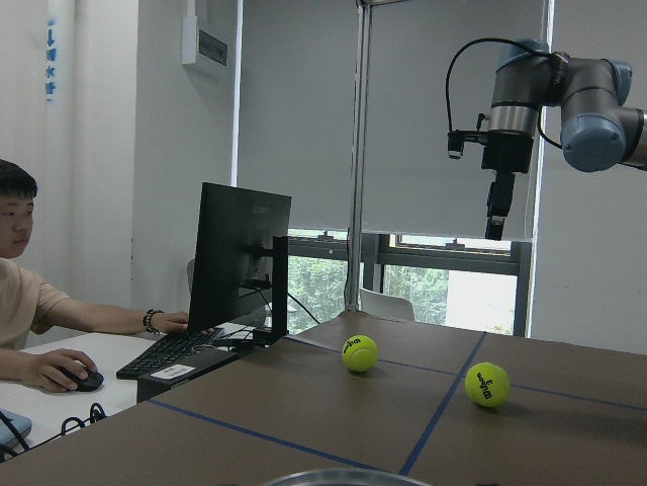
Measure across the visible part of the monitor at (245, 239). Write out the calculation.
Physical span ≈ 32.0 cm
Opposite edges: (237, 321), (250, 191)
Apparent span = sqrt((250 - 237)^2 + (321 - 191)^2) = 131 px
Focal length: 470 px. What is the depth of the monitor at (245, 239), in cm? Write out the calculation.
Distance = focal length * physical span / apparent span = 470 * 32.0 / 131 = 114.8 cm
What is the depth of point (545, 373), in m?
0.933
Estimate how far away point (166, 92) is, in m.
2.257
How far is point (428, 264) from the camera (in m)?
2.711
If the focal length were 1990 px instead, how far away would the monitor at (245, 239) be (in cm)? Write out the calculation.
Distance = focal length * physical span / apparent span = 1990 * 32.0 / 131 = 486.1 cm
